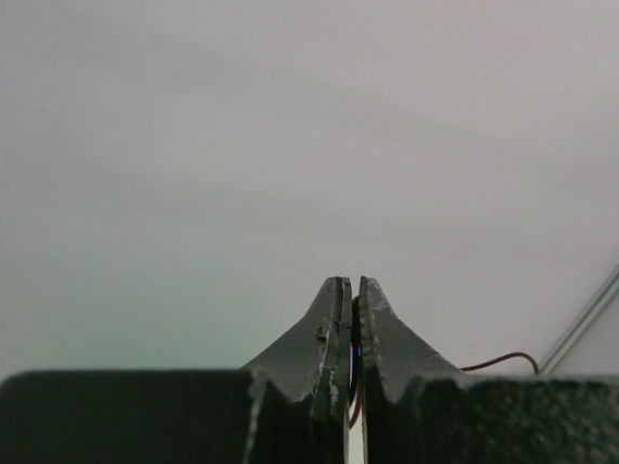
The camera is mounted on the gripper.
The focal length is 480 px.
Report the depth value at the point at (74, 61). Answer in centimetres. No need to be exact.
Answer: 48 cm
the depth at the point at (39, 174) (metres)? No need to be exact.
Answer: 0.54 m
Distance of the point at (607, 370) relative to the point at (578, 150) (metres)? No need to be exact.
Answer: 0.55 m
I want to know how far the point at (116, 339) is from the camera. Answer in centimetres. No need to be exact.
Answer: 70 cm
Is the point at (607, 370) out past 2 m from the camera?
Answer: No
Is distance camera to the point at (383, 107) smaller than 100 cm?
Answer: Yes
